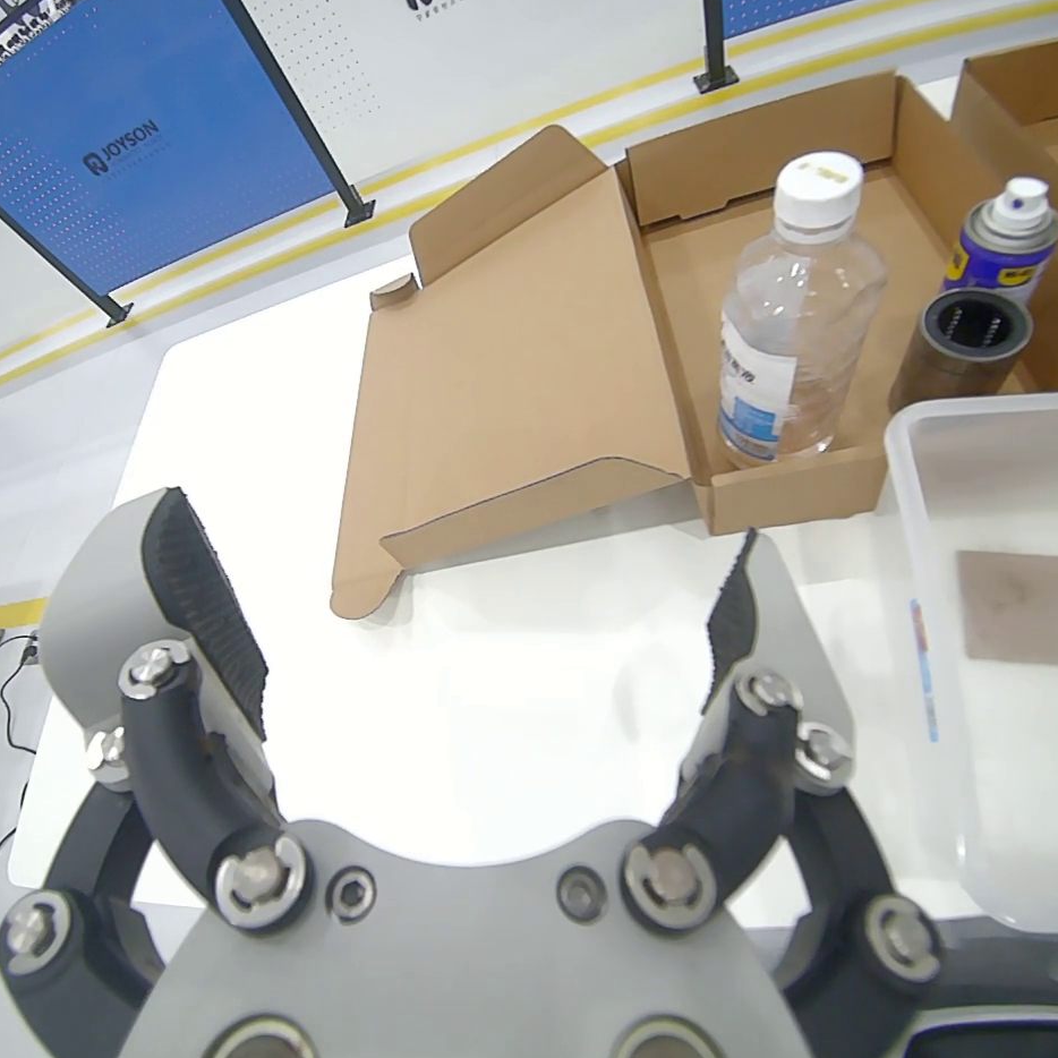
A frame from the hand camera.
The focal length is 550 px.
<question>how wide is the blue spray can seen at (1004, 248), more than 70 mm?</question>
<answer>no</answer>
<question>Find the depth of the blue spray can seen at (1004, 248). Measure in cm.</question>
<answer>Close to 25.2 cm.</answer>
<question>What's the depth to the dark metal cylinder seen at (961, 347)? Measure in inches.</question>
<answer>It's roughly 10.3 in from the lens.</answer>
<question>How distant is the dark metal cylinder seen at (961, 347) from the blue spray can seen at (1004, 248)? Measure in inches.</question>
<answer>roughly 2.1 in</answer>
